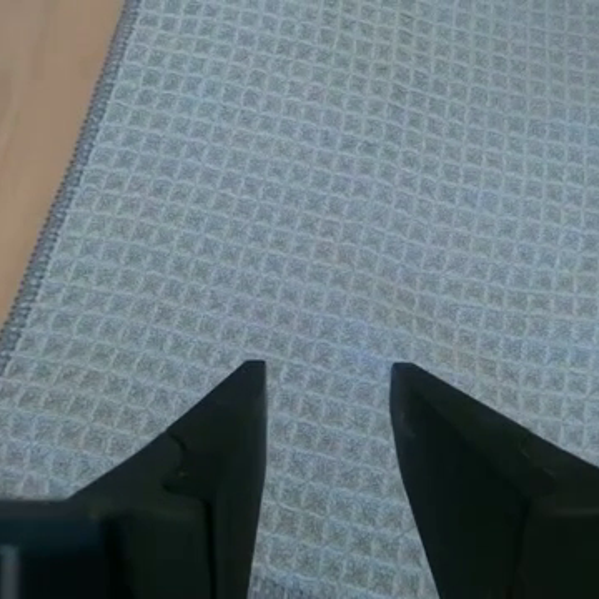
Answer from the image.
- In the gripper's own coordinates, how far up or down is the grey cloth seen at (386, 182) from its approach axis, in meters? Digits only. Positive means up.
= 0.029
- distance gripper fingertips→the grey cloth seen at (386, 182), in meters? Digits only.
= 0.088
